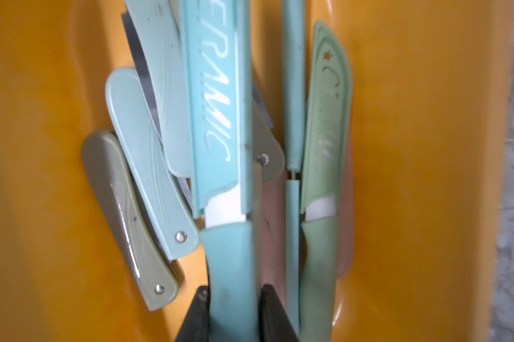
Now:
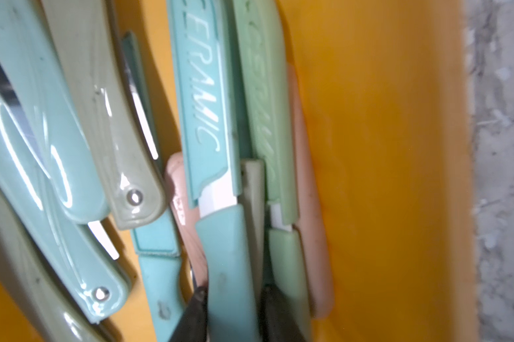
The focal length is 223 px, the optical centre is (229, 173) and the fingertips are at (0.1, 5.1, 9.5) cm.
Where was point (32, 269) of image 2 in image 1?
[131, 209]
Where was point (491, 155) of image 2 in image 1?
[511, 167]
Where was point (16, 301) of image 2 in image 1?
[114, 234]
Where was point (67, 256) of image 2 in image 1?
[160, 202]
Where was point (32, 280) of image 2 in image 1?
[131, 218]
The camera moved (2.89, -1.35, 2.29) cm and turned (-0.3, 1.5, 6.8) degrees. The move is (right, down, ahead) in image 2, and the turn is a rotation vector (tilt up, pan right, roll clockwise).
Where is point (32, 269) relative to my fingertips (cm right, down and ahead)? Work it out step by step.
Match in image 1: (131, 209)
Lens distortion: small
Without the rotation = (131, 209) rotated by (0.3, -1.5, -6.8) degrees = (129, 220)
Shift in x = 129 - 32 = 97 px
Pixels from centre = 129 - 229 = -100 px
Depth = (focal length * move right - pixels from centre * move ahead) / shift = (223 * 2.89 - (-100) * 2.29) / 97 = (644.47 - (-229)) / 97 = 873.47 / 97 = 9.0 cm
Right of the camera: about -8.0 cm
Down from the camera: about 3.7 cm
Offset = (right, down, depth) - fingertips = (-8.0, 3.7, 9.0) - (0.1, 5.1, 9.5) = (-8.1, -1.4, -0.5) cm
Between the fingers? no
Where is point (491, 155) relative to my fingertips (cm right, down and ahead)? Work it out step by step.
Match in image 1: (511, 167)
Lens distortion: small
Without the rotation = (511, 167) rotated by (0.3, -1.5, -6.8) degrees = (494, 134)
Shift in y = 134 - 155 = -21 px
Pixels from centre = 134 - 173 = -39 px
Depth = (focal length * move down - pixels from centre * move ahead) / shift = (223 * (-1.35) - (-39) * 2.29) / (-21) = (-301.05 - (-89.31)) / (-21) = -211.74 / (-21) = 10.1 cm
Right of the camera = (x - centre x) * depth / focal length = (491 - 229) * 10.1 / 223 = 11.9 cm
Down from the camera = (y - centre y) * depth / focal length = (155 - 173) * 10.1 / 223 = -0.8 cm
Offset = (right, down, depth) - fingertips = (11.9, -0.8, 10.1) - (0.1, 5.1, 9.5) = (11.8, -5.9, 0.6) cm
Between the fingers? no
